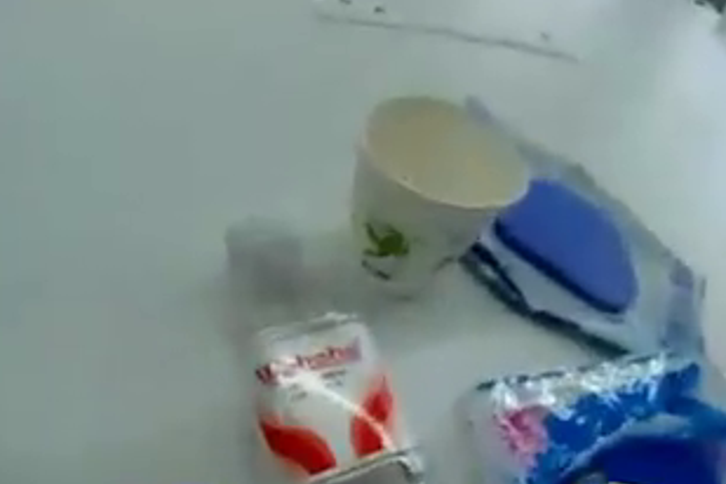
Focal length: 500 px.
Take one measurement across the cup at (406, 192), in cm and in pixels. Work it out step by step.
Real span ≈ 8.0 cm
Endpoints: (354, 245), (477, 122)
Span in pixels = sqrt((477 - 354)^2 + (245 - 122)^2) = 174 px
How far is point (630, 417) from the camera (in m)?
0.21
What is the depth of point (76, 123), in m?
0.26
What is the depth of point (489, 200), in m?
0.21
